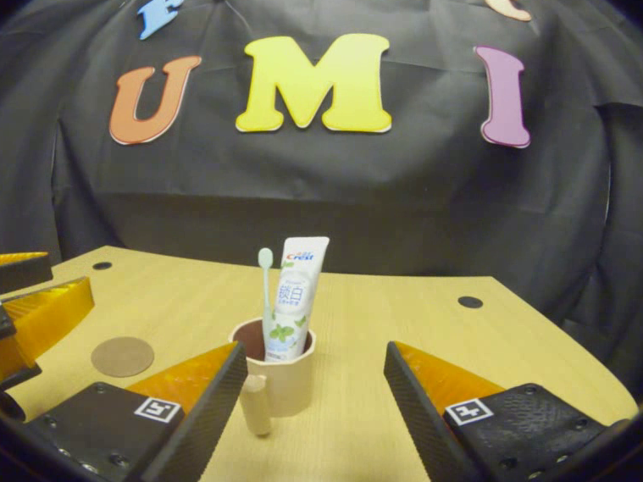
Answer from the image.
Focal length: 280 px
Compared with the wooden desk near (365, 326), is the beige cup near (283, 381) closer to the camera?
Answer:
yep
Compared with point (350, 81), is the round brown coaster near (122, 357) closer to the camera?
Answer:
yep
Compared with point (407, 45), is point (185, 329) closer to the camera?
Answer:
yep
